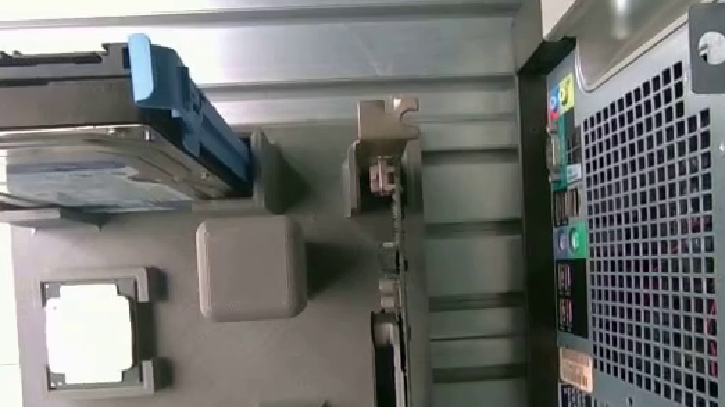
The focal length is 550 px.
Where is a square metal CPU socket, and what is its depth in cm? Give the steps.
Pixel: (100, 357)
Edges: (94, 270), (104, 398)
Apparent size = √((104 − 94)² + (398 − 270)²) = 128 px
Physical size ≈ 6.5 cm
Depth = focal length × physical size / apparent size = 550 × 6.5 / 128 = 27.9 cm
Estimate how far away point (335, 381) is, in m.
0.294
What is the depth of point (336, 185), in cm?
29.2
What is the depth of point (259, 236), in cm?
15.1
